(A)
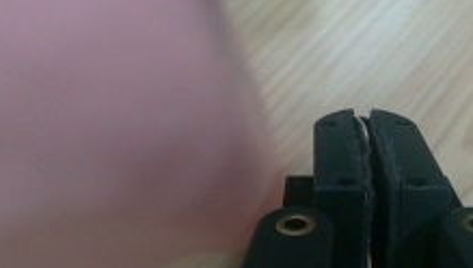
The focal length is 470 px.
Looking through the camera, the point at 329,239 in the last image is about 0.069 metres away.
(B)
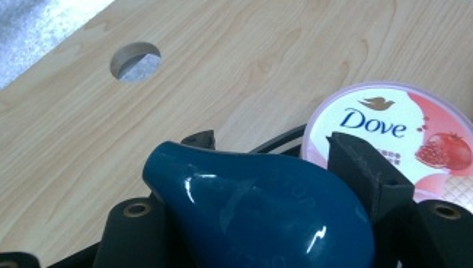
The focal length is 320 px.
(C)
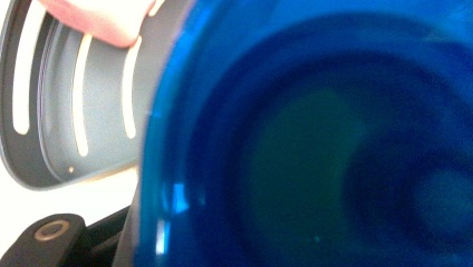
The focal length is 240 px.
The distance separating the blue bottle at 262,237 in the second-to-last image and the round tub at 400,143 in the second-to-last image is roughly 0.128 metres.
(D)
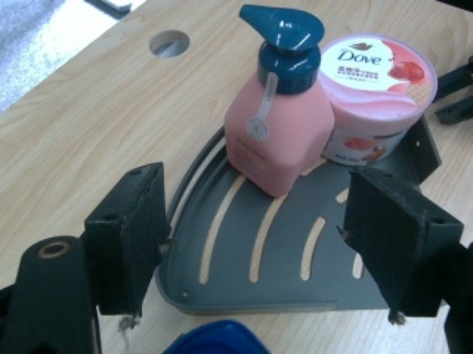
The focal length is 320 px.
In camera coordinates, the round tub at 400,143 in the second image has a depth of 0.166 metres.
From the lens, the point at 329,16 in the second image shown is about 0.316 metres away.
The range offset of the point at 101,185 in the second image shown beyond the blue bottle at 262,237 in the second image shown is 0.179 metres.
